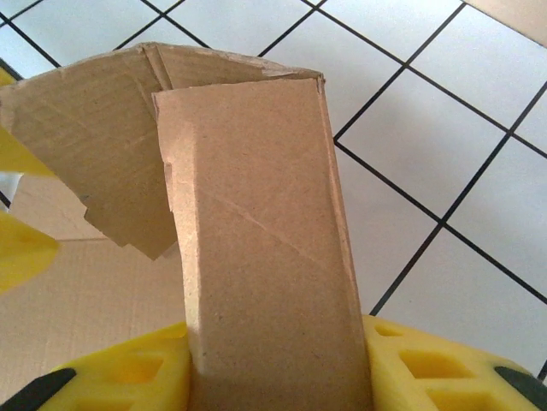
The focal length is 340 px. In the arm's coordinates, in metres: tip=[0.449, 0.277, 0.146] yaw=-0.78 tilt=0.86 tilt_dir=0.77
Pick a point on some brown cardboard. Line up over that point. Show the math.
Brown cardboard: at (272, 300)
Where the gripper would land: (280, 333)
Offset right in the image ≈ -0.003 m
Offset up in the image ≈ 0.006 m
Image right, in the arm's axes = (cos(yaw), sin(yaw)) = (cos(-0.78), sin(-0.78)) = (0.711, -0.703)
Image up, in the arm's axes = (-sin(yaw), cos(yaw)) = (0.703, 0.711)
Move = offset right · image right + offset up · image up = -0.003 · (0.711, -0.703) + 0.006 · (0.703, 0.711) = (0.002, 0.006) m
New position = tip + move = (0.449, 0.277) + (0.002, 0.006) = (0.451, 0.283) m
Length of the move = √(0.002² + 0.006²) = 0.006 m
Lined up already (within 0.02 m)? 0.006 < 0.02, so yes
